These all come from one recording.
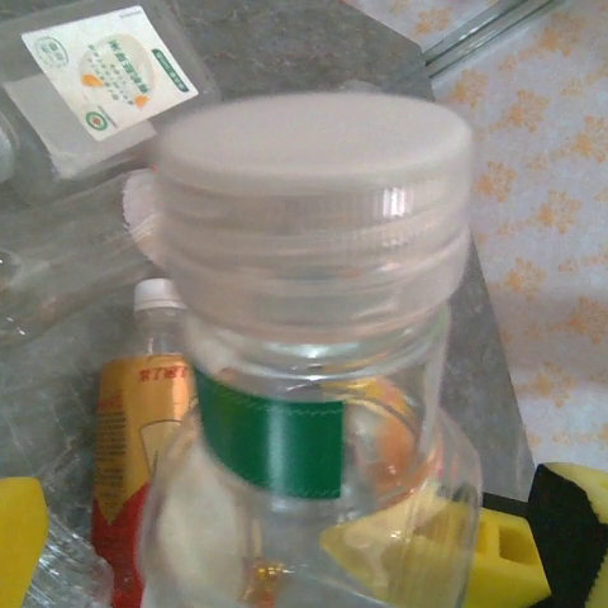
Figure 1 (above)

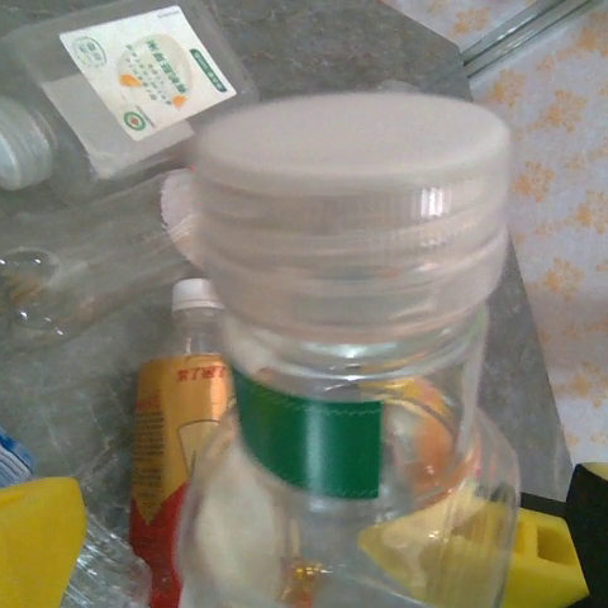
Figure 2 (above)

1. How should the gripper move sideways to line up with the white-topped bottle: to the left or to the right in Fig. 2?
left
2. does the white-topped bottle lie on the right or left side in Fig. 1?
left
